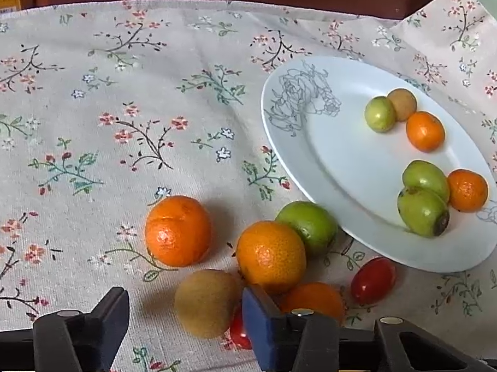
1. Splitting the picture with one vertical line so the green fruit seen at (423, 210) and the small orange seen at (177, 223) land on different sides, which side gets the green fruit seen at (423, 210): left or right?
right
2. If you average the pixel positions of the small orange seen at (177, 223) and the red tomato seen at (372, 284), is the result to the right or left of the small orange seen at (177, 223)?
right
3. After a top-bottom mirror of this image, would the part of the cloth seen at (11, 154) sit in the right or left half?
left
